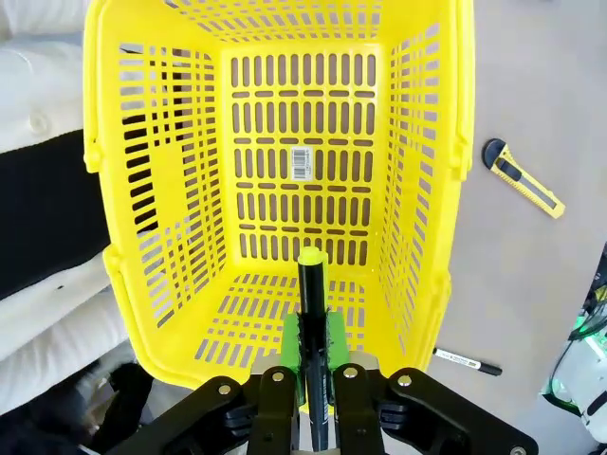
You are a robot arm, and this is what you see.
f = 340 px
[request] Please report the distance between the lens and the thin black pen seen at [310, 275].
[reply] The distance between the lens and the thin black pen seen at [310, 275] is 13.3 cm.
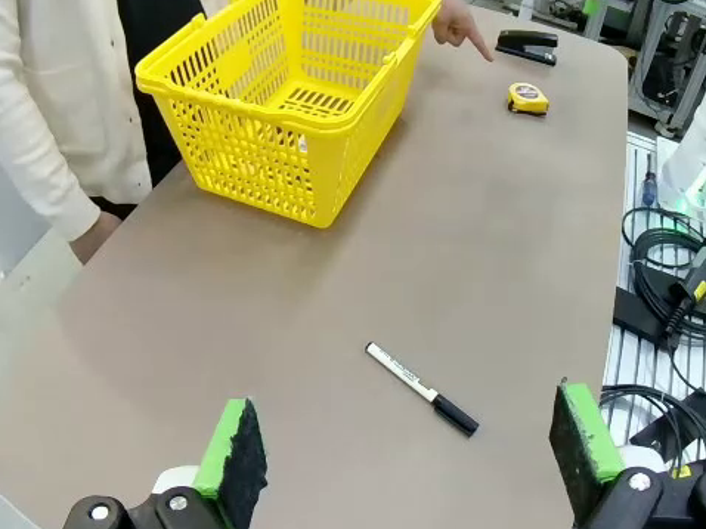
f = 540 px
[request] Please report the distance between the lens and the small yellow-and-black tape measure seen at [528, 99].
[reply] The distance between the lens and the small yellow-and-black tape measure seen at [528, 99] is 79.6 cm.
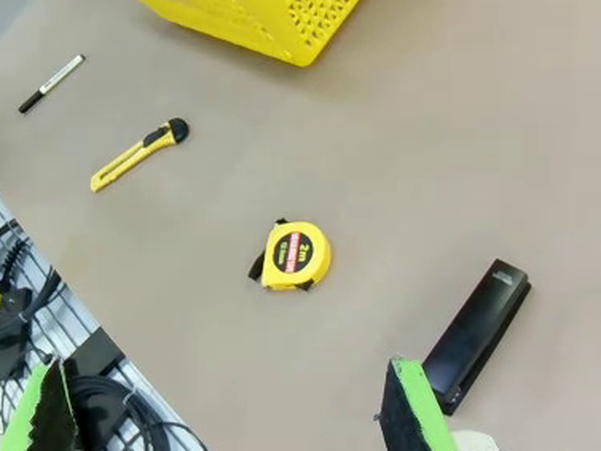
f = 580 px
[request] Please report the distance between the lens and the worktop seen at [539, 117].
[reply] The distance between the lens and the worktop seen at [539, 117] is 48.7 cm.
